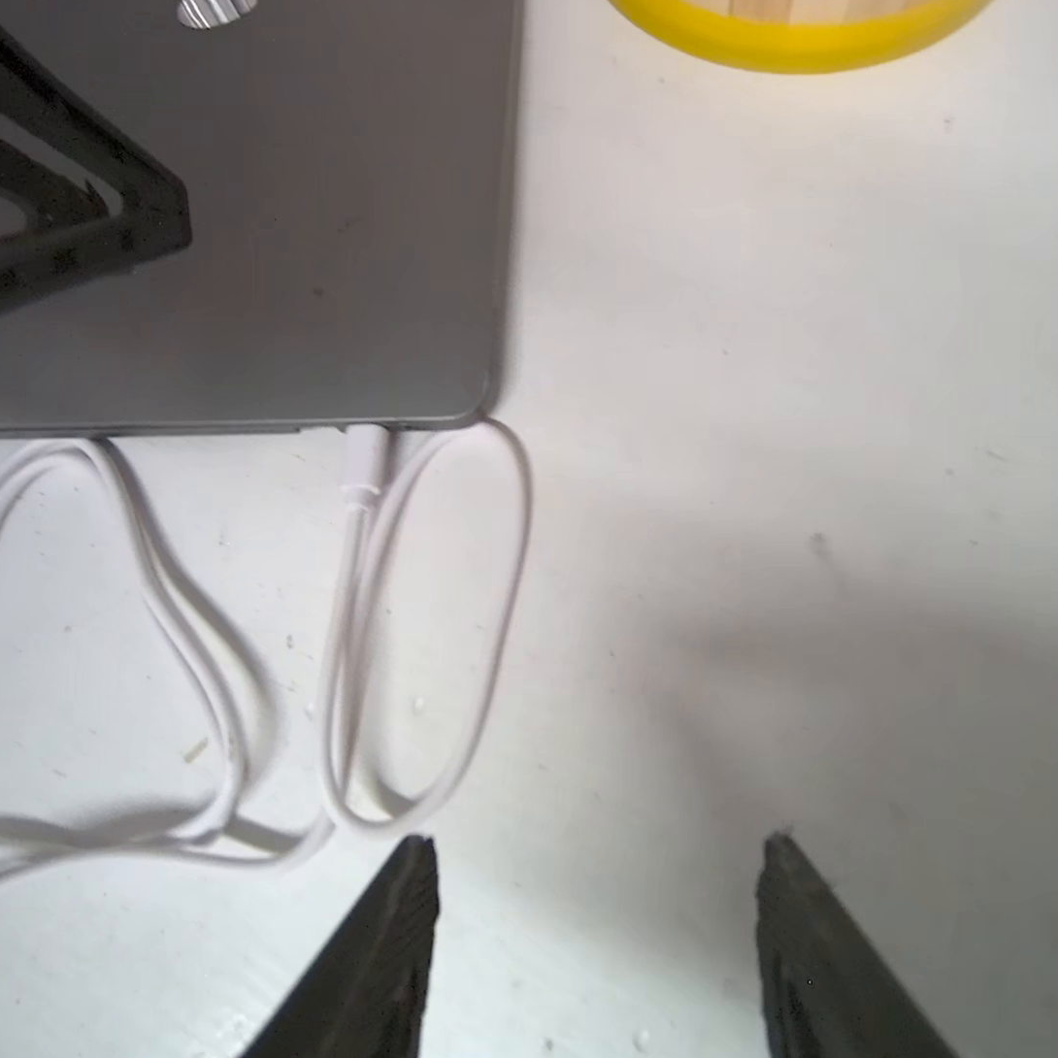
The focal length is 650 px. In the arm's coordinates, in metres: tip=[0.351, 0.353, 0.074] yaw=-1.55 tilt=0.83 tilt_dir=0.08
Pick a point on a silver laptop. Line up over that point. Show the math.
Silver laptop: at (304, 53)
Where the gripper would land: (604, 830)
Offset right in the image ≈ -0.099 m
Offset up in the image ≈ 0.219 m
Image right, in the arm's axes = (cos(yaw), sin(yaw)) = (cos(-1.55), sin(-1.55)) = (0.021, -1.000)
Image up, in the arm's axes = (-sin(yaw), cos(yaw)) = (1.000, 0.021)
Move = offset right × image right + offset up × image up = -0.099 × (0.021, -1.000) + 0.219 × (1.000, 0.021) = (0.217, 0.104) m
Goal = tip + move = (0.351, 0.353) + (0.217, 0.104) = (0.568, 0.457) m
Length of the move = √(0.217² + 0.104²) = 0.241 m
Lined up already (within 0.02 m)? 0.241 ≥ 0.02, so no
